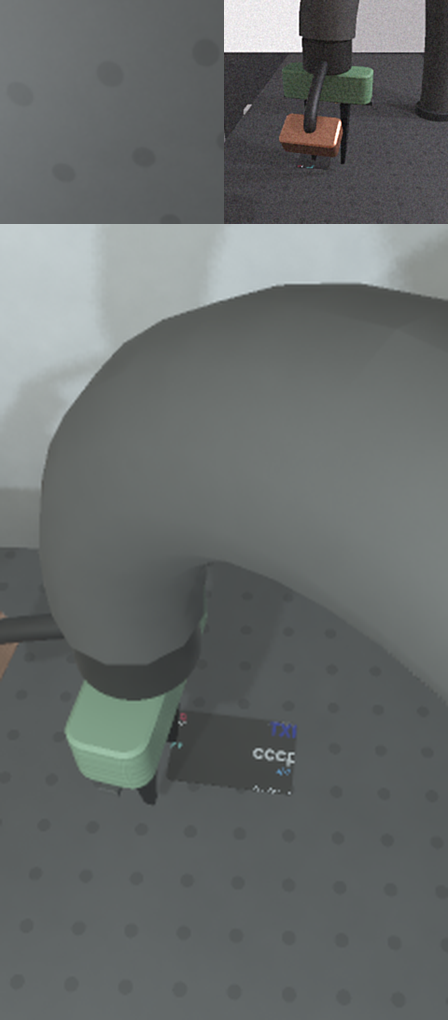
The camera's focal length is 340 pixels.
How far back from the lens is pixel <169, 25>? Use centimeters. Round it. Format: JSON
Answer:
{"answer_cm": 11}
Quick check: how far is pixel <180, 151> from pixel <131, 173>? Use centimeters. Round it. Format: JSON
Answer:
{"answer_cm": 2}
What's the camera's distance to pixel <131, 173>? Use centimeters. Round it. Format: JSON
Answer:
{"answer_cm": 13}
Estimate depth: pixel <180, 151>. Use centimeters. Round it. Format: JSON
Answer:
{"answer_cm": 12}
